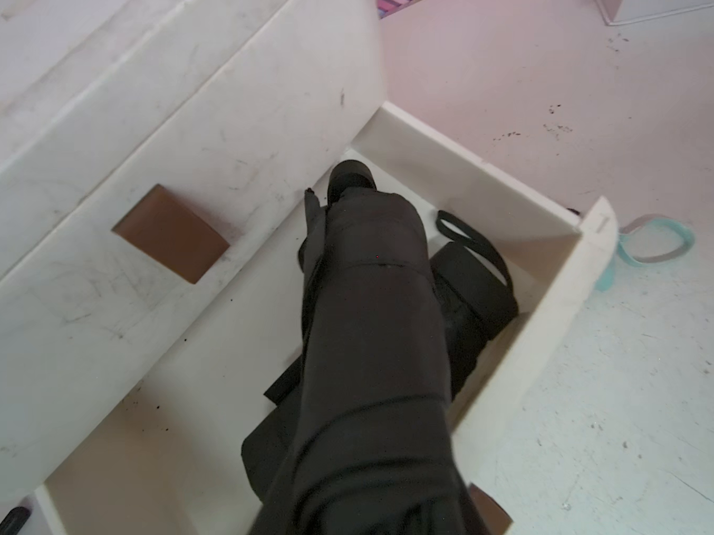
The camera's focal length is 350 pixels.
The bottom drawer near [152, 496] lies roughly 6.7 inches from the fingertips.
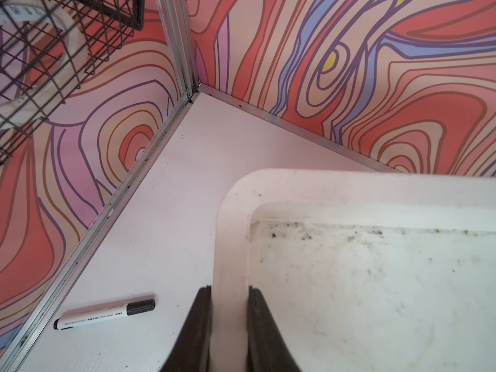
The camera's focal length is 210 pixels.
The marker near [71, 321] lies roughly 13.3 inches from the fingertips.
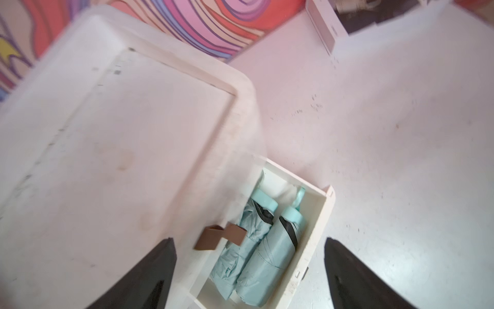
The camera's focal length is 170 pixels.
The bottom drawer near [280, 183] lies roughly 10.8 inches from the fingertips.
